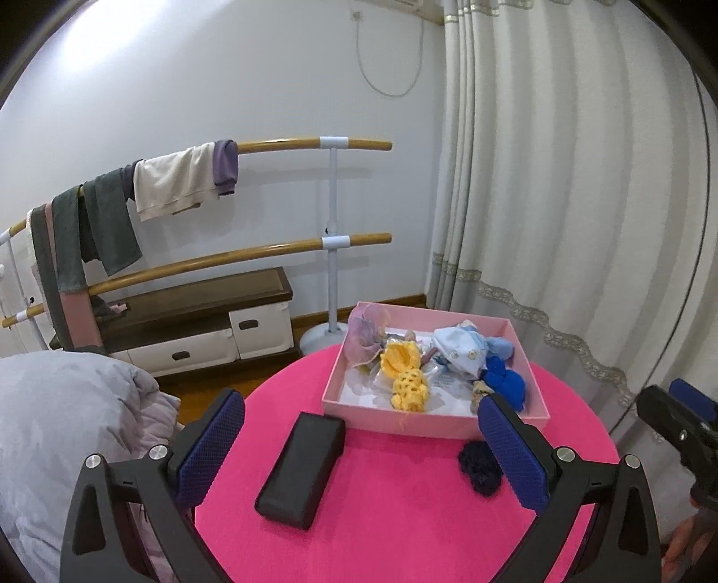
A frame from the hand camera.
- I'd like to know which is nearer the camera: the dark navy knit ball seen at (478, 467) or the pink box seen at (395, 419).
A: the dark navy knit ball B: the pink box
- A
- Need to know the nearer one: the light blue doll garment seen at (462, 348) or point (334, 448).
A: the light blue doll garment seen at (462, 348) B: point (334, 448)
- B
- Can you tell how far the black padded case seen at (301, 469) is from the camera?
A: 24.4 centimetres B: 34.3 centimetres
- A
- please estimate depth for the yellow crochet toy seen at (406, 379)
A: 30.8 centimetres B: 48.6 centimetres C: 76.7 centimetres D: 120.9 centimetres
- A
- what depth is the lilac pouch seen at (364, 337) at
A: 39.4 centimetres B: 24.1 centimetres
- A
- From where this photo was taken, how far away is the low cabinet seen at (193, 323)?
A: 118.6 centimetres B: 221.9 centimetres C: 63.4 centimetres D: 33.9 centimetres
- A
